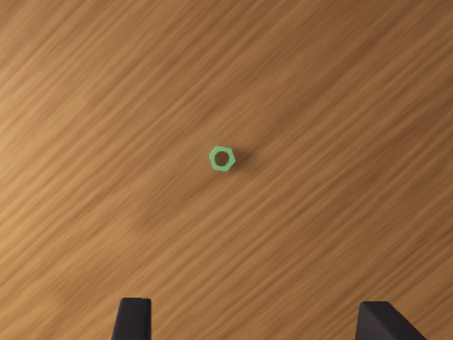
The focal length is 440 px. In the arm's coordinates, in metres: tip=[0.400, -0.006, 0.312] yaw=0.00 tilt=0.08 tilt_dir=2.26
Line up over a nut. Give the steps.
Nut: at (224, 166)
Where the gripper would land: (218, 200)
Gap right in the picture ≈ 0.003 m
Gap up in the picture ≈ 0.031 m
Picture right, in the arm's axes = (cos(yaw), sin(yaw)) = (cos(0.00), sin(0.00)) = (1.000, 0.000)
Picture up, in the arm's axes = (-sin(yaw), cos(yaw)) = (0.000, 1.000)
Move = gap right × picture right + gap up × picture up = 0.003 × (1.000, 0.000) + 0.031 × (0.000, 1.000) = (0.003, 0.031) m
New position = tip + move = (0.400, -0.006) + (0.003, 0.031) = (0.403, 0.025) m
Length of the move = √(0.003² + 0.031²) = 0.031 m
Lined up to begin with (within 0.02 m)? 0.031 ≥ 0.02, so no
